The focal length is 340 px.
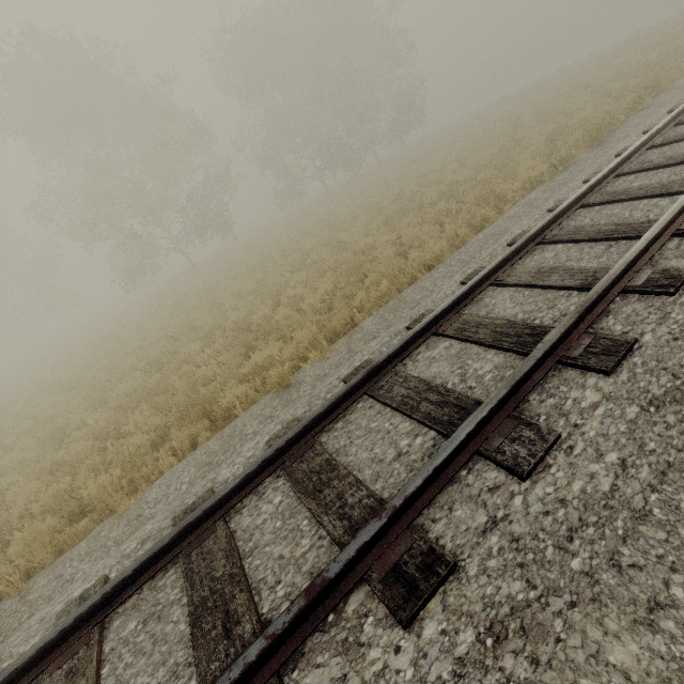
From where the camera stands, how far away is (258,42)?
25.8 m

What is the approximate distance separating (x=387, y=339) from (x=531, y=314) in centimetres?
184

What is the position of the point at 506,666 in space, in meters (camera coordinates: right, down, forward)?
(0.85, 1.68, 1.78)

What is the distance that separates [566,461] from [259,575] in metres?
2.49

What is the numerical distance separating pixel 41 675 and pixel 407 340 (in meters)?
4.58

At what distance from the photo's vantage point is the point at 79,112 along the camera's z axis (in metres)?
22.0

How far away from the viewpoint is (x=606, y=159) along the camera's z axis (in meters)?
7.04

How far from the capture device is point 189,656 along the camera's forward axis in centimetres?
244

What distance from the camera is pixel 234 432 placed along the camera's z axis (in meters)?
4.98

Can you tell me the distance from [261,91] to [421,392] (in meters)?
34.4

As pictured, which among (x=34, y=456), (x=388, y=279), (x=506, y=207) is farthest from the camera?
(x=34, y=456)

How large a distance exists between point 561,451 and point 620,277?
2271 millimetres

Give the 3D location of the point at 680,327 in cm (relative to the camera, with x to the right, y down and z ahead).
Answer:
(289, -12, 292)

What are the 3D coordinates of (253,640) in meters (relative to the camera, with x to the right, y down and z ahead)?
(-0.59, 2.00, 2.29)

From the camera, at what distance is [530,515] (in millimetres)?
2227

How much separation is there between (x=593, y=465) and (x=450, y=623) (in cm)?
139

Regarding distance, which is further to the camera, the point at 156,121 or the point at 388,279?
the point at 156,121

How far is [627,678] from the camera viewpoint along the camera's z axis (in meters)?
1.61

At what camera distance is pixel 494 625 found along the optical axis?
6.21ft

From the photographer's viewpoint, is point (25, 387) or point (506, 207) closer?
point (506, 207)

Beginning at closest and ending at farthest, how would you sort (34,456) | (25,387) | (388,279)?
(388,279) < (34,456) < (25,387)

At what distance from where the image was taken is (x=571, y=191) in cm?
645
